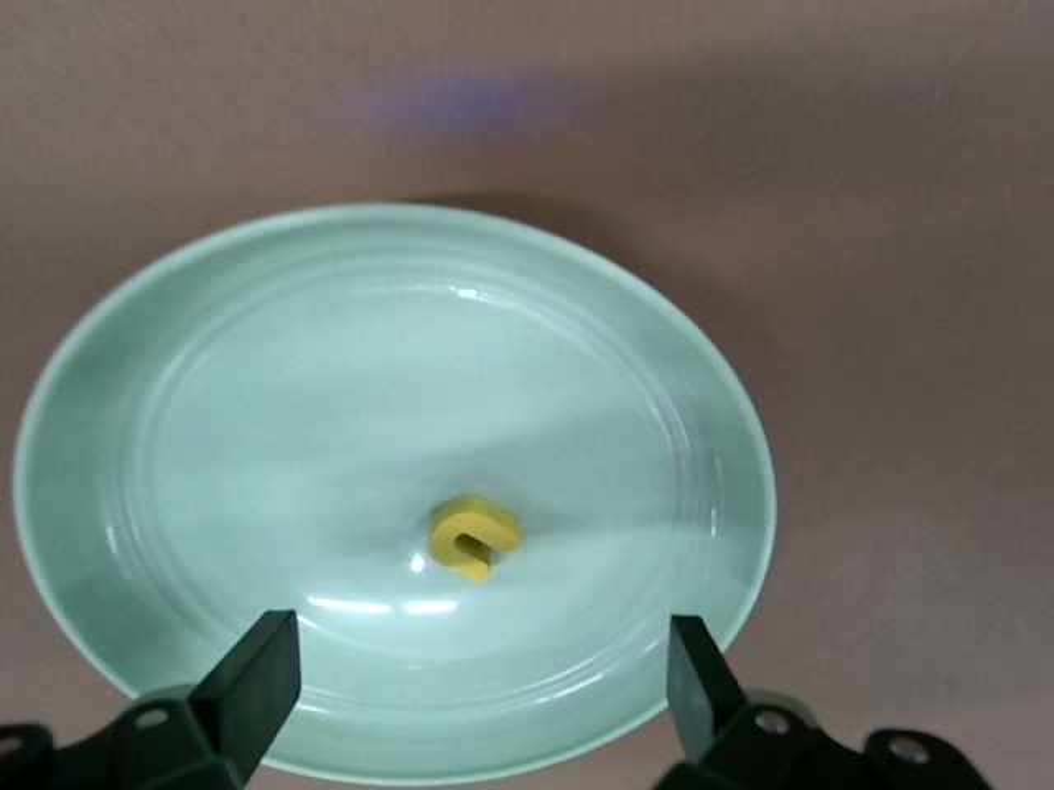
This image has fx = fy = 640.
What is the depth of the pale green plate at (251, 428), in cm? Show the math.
Real span: about 18.9 cm
Opposite edges: (15, 493), (773, 493)
Span in the image = 773 - 15 = 758 px
Distance from the camera = focal length * real span / span in the image = 640 * 18.9 / 758 = 16.0 cm
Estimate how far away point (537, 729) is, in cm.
22.1
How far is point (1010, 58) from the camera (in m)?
0.144
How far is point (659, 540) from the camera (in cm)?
19.5
